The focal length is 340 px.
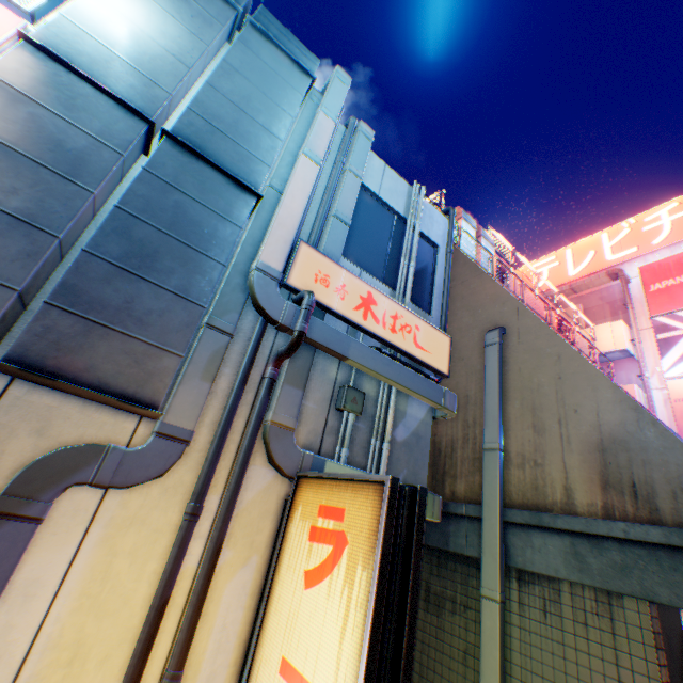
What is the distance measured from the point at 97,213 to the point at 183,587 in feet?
11.0

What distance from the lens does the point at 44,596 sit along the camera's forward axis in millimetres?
2379

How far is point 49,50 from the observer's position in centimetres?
287

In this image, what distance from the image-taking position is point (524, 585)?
190 inches

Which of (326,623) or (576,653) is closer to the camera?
(326,623)

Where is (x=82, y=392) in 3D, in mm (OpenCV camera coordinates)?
(-1924, 377, 2539)

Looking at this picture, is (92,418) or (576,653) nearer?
(92,418)

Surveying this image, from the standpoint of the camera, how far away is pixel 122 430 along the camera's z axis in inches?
114

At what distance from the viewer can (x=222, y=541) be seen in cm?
292

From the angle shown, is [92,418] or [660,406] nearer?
[92,418]

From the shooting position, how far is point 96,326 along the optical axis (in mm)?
2590

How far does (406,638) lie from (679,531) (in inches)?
148

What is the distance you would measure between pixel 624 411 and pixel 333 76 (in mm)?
6623

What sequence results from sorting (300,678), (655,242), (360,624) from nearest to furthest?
(360,624)
(300,678)
(655,242)

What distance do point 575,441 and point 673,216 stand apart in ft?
102

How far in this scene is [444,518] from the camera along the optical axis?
621 cm

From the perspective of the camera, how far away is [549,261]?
32.4 metres

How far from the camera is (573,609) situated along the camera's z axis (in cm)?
429

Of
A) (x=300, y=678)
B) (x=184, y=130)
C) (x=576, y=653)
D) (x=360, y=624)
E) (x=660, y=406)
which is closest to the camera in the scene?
(x=360, y=624)

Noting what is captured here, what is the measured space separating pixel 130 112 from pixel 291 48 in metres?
2.89

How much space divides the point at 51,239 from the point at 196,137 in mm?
1803

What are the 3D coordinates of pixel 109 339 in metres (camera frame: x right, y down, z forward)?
(-1.78, -0.01, 2.61)

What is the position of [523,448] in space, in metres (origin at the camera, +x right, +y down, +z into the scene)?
(3.01, 1.77, 5.64)
